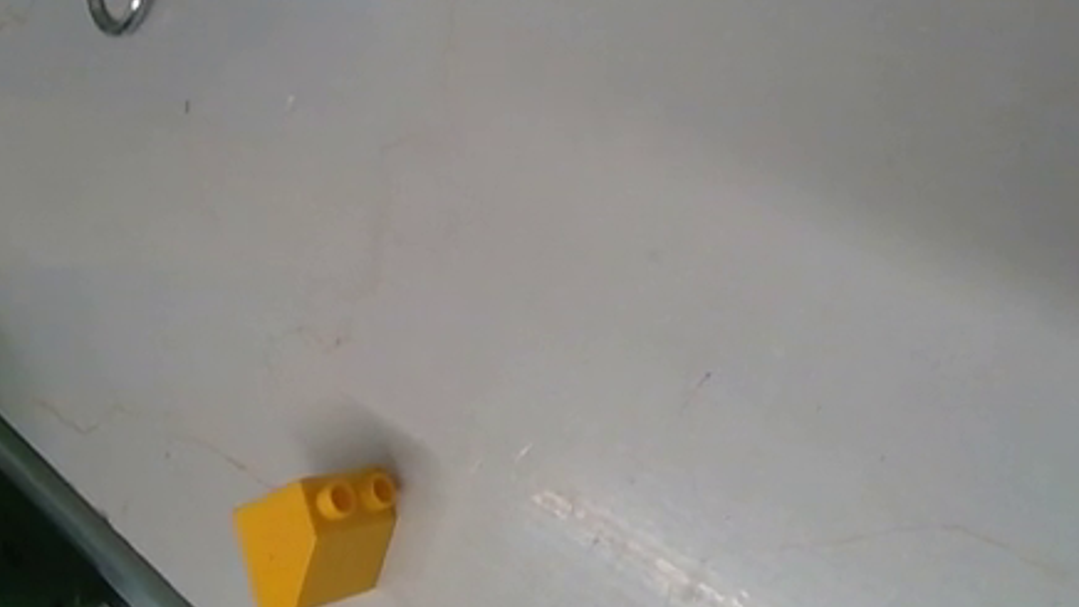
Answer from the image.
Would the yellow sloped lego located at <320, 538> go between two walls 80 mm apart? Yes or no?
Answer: Yes.
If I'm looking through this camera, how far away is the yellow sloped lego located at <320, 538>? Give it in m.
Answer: The yellow sloped lego located at <320, 538> sits about 0.244 m away.
